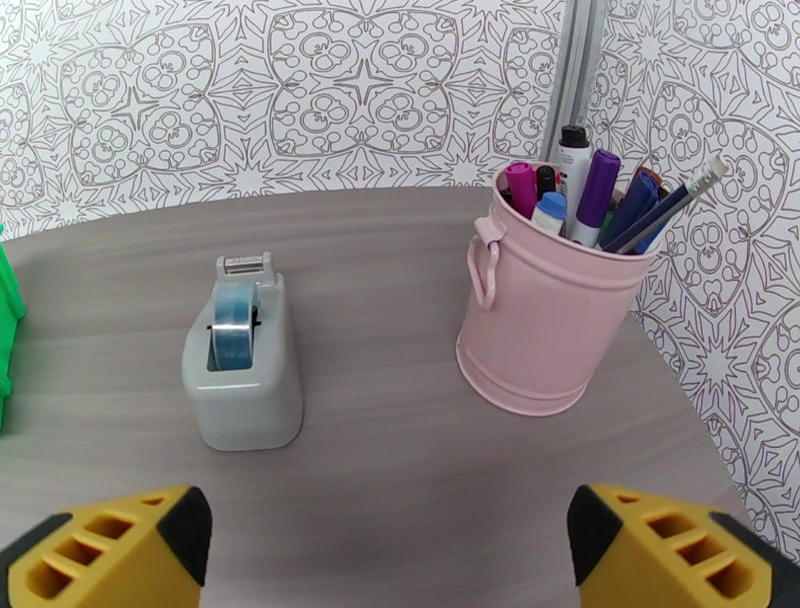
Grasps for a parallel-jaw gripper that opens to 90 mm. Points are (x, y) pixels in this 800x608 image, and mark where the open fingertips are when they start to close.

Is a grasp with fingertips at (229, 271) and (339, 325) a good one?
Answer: No

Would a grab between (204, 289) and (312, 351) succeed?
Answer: Yes

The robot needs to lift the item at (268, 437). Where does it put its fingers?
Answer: [[175, 346], [318, 317]]

